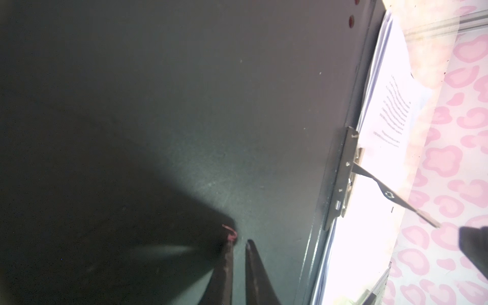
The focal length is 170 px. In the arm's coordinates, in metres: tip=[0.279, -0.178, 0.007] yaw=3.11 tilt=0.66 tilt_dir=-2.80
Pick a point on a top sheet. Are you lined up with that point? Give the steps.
Top sheet: pixel (391, 105)
Spot straight below the gripper: (236, 250)
Offset right in the image ≈ 0.230 m
Offset up in the image ≈ 0.074 m
Image right, in the arm's axes = (cos(yaw), sin(yaw)) = (cos(3.11), sin(3.11)) = (-1.000, 0.032)
Image up, in the arm's axes = (-sin(yaw), cos(yaw)) = (-0.032, -1.000)
Move = offset right × image right + offset up × image up = 0.230 × (-1.000, 0.032) + 0.074 × (-0.032, -1.000) = (-0.232, -0.067) m
Goal = tip + move = (0.279, -0.178) + (-0.232, -0.067) = (0.047, -0.245) m
Length of the move = √((-0.232)² + (-0.067)²) = 0.241 m
Lined up (within 0.02 m)? 0.241 ≥ 0.02, so no
